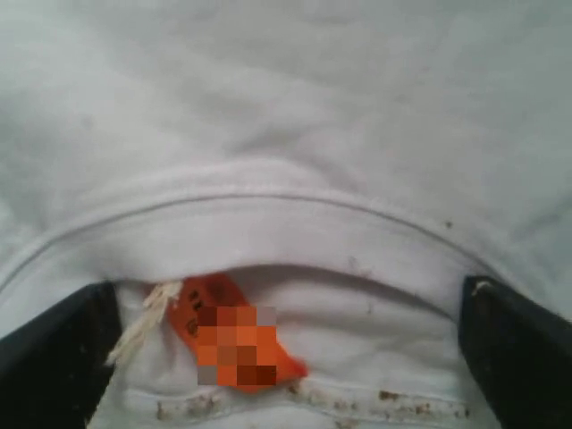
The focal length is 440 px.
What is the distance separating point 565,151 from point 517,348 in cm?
4.8

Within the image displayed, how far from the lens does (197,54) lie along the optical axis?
106 mm

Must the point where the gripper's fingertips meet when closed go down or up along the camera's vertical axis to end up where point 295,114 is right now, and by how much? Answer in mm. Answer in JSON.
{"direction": "up", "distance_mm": 51}

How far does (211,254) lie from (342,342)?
42mm

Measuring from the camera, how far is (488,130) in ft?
0.358

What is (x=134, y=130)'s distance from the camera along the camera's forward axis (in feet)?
0.355

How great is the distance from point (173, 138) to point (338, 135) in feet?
0.134

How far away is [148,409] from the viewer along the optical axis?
0.119 meters

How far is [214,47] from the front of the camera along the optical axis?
0.346ft

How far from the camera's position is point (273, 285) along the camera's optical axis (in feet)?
0.363

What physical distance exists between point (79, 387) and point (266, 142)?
0.231ft

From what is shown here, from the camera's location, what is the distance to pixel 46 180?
0.109m

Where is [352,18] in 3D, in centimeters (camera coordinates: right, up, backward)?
(1.6, 4.1, -10.3)

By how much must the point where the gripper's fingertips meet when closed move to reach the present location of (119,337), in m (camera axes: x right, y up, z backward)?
(-0.046, -0.007, 0.000)

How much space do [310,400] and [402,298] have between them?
0.038 metres

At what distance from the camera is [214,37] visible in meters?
0.105

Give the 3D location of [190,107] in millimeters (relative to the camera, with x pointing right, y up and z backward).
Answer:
(-23, 22, -109)

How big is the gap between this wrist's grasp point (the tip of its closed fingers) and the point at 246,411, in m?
0.030

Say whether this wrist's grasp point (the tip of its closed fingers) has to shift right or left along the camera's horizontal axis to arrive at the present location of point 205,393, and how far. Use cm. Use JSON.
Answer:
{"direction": "left", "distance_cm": 2.3}

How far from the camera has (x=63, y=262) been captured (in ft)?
0.368

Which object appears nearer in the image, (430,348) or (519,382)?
(519,382)

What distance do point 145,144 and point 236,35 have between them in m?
0.034

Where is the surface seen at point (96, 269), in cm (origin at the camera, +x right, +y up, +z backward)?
(-4.7, -1.9, -11.0)
